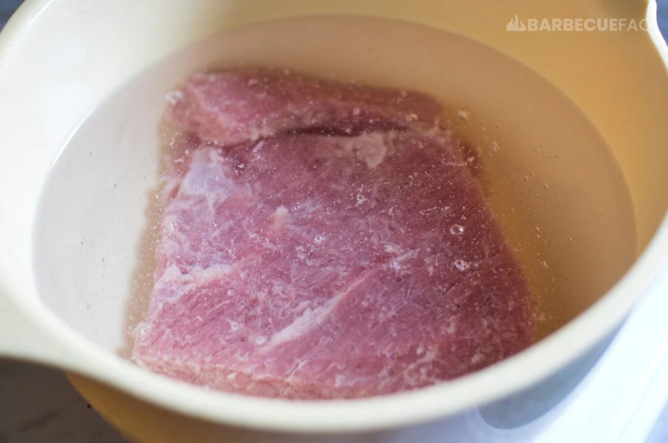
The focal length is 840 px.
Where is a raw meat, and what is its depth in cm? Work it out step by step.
Location: (329, 261)
Opposite edges: (158, 251), (521, 273)
Apparent size = sqrt((521 - 158)**2 + (273 - 251)**2) = 364 px
Actual size ~ 14.0 cm
Distance from the camera = focal length * actual size / apparent size = 840 * 14.0 / 364 = 32.3 cm
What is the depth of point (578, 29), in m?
0.31
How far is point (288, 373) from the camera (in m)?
0.29
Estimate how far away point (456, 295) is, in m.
0.31
